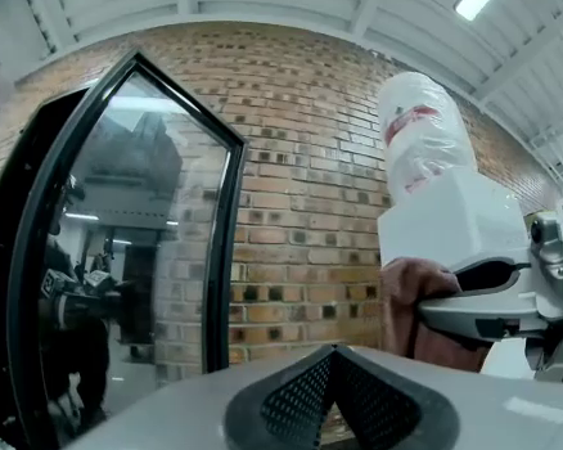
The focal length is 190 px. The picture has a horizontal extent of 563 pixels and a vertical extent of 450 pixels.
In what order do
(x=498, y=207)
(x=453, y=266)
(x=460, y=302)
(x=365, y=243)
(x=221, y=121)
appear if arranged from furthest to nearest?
(x=365, y=243) → (x=221, y=121) → (x=498, y=207) → (x=453, y=266) → (x=460, y=302)

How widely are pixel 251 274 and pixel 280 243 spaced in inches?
5.17

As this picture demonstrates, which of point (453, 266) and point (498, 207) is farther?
point (498, 207)

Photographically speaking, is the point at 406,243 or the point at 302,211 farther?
the point at 302,211

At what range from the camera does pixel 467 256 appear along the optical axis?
210 mm

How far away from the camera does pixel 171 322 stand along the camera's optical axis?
328 mm

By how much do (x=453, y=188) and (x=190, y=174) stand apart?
0.523 metres

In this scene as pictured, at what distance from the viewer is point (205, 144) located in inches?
18.42

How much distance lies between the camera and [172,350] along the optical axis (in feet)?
1.024

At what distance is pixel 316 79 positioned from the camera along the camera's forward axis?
93.3 centimetres

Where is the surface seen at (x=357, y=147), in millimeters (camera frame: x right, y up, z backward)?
(320, 351, -788)

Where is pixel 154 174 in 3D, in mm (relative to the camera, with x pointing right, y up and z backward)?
(-248, 101, -363)

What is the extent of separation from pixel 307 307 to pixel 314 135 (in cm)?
67.1

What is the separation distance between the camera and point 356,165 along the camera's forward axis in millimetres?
752

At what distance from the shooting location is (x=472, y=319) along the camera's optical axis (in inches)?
3.22

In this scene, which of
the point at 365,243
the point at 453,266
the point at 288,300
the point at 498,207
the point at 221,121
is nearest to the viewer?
the point at 453,266

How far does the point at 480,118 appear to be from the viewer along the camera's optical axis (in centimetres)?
118.6

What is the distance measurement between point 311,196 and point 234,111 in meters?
0.502

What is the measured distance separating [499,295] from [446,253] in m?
0.227

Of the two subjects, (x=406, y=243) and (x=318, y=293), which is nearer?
(x=406, y=243)

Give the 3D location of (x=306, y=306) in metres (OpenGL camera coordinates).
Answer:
(0.070, -0.248, -0.555)

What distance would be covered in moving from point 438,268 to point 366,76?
140.0 cm

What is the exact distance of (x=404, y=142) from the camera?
433 millimetres
